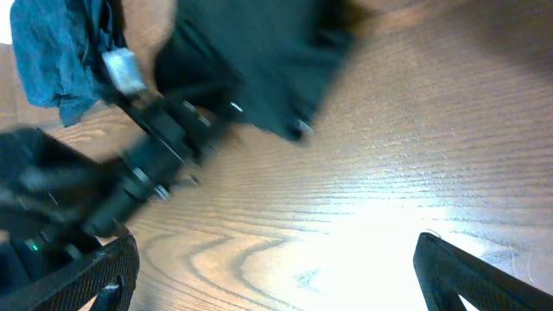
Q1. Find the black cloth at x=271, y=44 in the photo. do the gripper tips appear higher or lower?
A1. Lower.

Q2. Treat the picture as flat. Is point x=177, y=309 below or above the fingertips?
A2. Below.

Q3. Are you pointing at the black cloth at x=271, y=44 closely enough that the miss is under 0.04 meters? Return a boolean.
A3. False

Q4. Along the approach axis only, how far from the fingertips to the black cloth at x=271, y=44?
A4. 0.224 meters.

